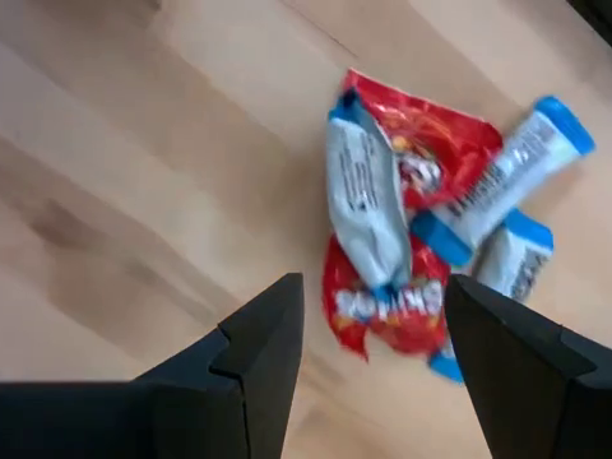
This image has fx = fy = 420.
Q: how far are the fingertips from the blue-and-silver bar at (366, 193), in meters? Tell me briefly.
The distance from the fingertips to the blue-and-silver bar at (366, 193) is 0.07 metres.

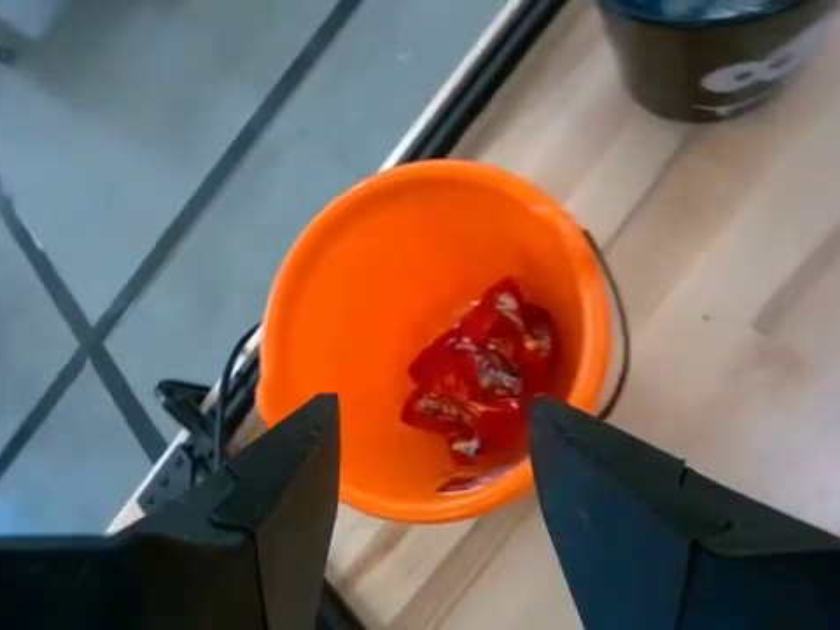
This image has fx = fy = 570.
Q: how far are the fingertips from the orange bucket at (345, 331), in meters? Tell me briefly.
The distance from the fingertips to the orange bucket at (345, 331) is 0.22 metres.

